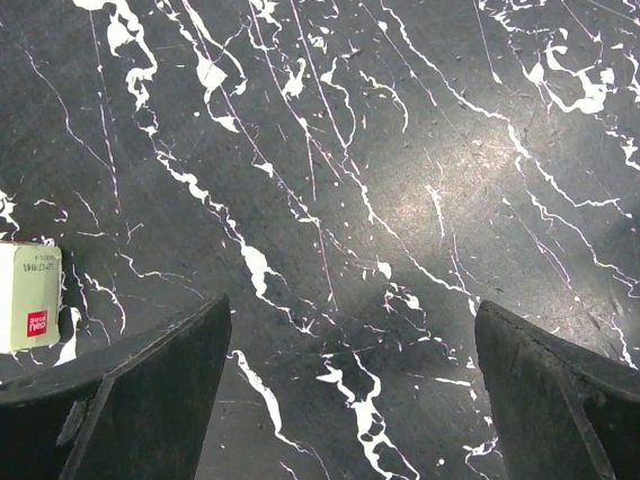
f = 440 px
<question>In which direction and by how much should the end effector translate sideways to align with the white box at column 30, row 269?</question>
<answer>165 mm to the left</answer>
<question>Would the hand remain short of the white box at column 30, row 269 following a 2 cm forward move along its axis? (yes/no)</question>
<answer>yes</answer>
